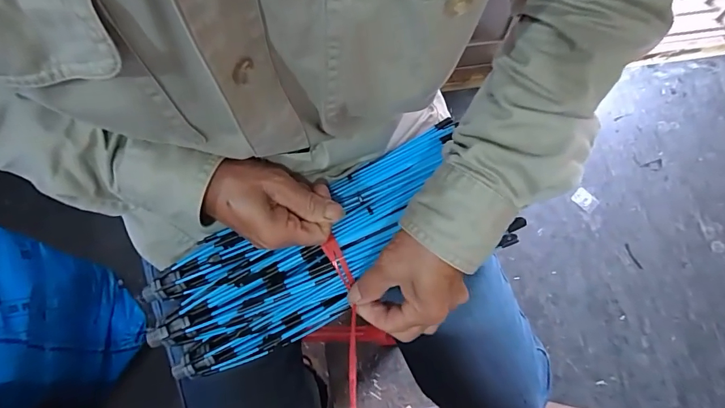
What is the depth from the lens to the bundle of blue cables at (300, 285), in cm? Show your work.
Edge pixels: (144, 291), (449, 139)
Actual span parallel to the image plane ≈ 29.1 cm
Span in the image = sqrt((449 - 144)^2 + (291 - 139)^2) = 341 px
Focal length ≈ 420 px
Depth = focal length * actual span / span in the image = 420 * 29.1 / 341 = 35.8 cm
